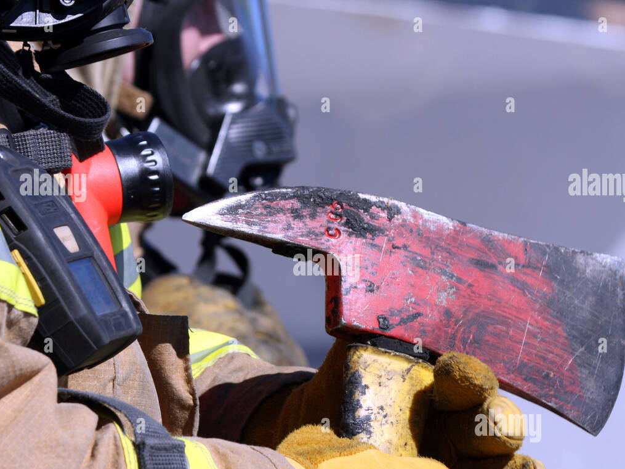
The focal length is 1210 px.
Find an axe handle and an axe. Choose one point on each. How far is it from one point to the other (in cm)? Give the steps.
Axe handle: pixel (385, 399), depth ≈ 75.2 cm
Axe: pixel (441, 305), depth ≈ 77.9 cm
Difference across the image ≈ 6.9 cm
Depth difference = 77.9 - 75.2 = 2.7 cm
Total distance = √(difference across the image² + depth difference²) = √(6.9² + 2.7²) = 7.4 cm
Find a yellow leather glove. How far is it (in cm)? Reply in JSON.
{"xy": [439, 434], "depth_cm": 78.2}
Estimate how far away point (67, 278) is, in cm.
63.2
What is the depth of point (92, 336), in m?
0.634
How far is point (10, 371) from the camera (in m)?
0.590
